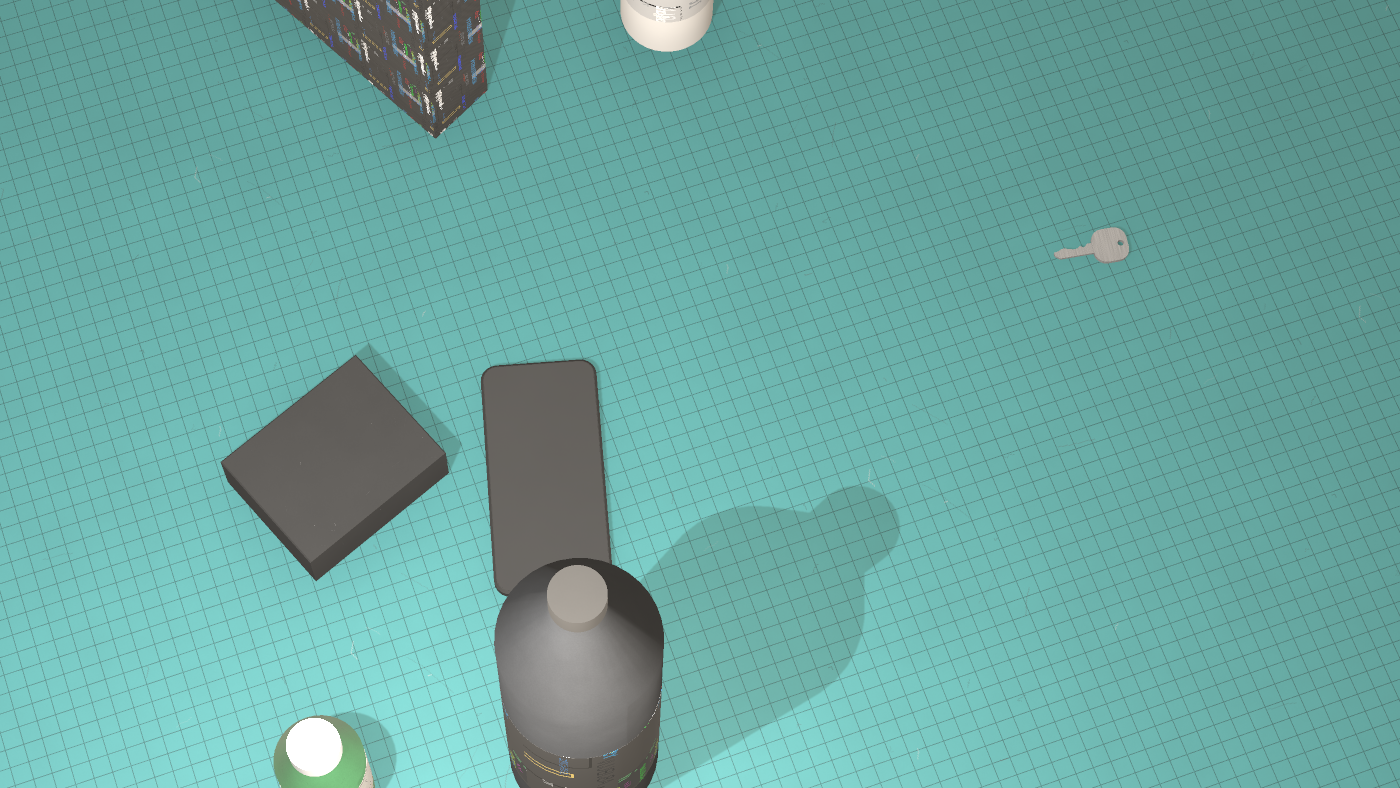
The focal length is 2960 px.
The scene depth at the key at (1101, 247) is 1.87 m.
The bottle at (580, 677) appears at a camera distance of 1.49 m.
The spot at pixel (509, 286) and the phone at (543, 467) sit about 0.13 m from each other.
The estimated depth of the box at (335, 467) from the camera is 1.77 m.
The vector from the spot at pixel (495, 434) to the spot at pixel (666, 19) has a length of 0.29 m.
The z-distance from the camera to the phone at (543, 467) is 1.80 m.
